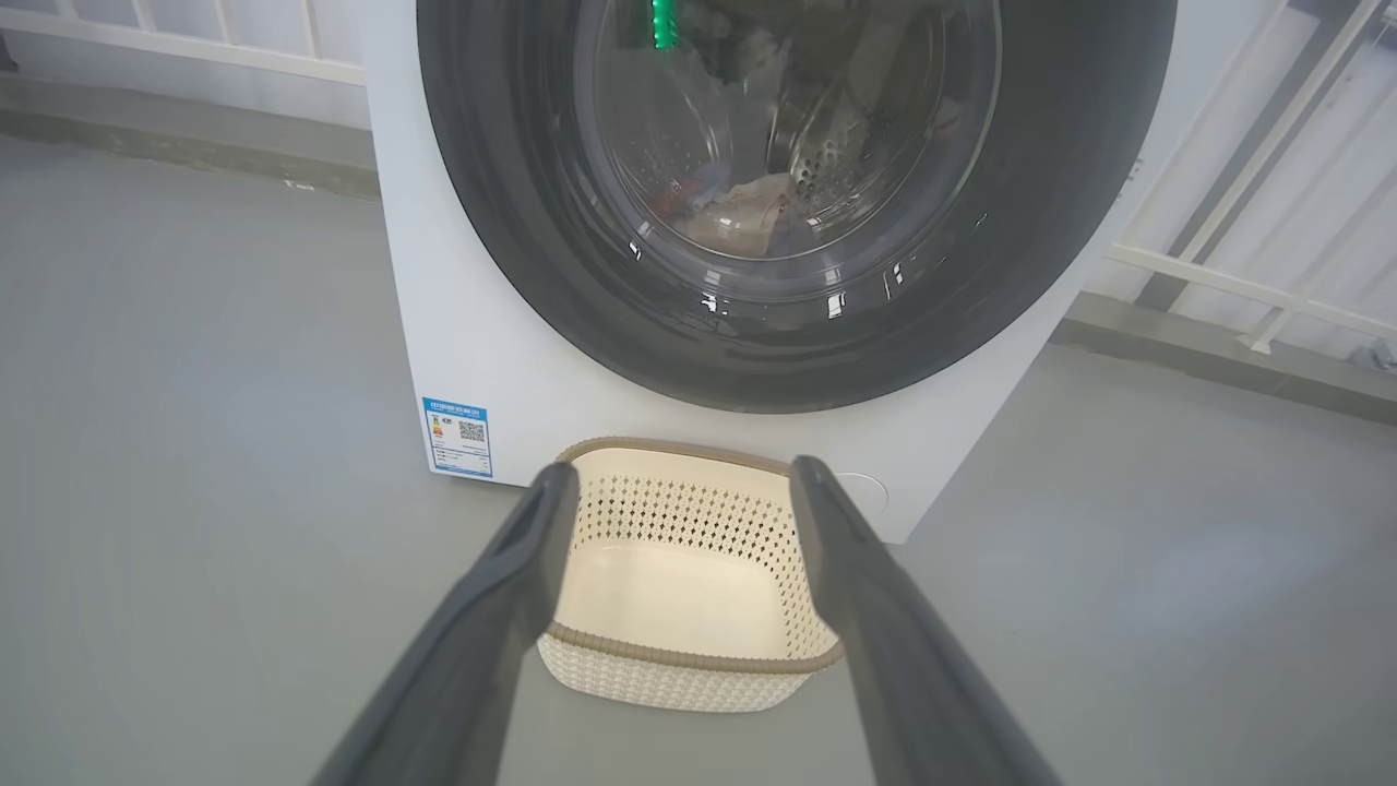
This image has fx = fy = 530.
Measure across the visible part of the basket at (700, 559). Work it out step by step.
Real size ≈ 22.9 cm
Endpoints: (683, 709), (713, 449)
Apparent size = sqrt((713 - 683)^2 + (709 - 449)^2) = 262 px
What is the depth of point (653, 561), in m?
0.585
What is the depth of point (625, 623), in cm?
52.0
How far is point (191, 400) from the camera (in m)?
0.630
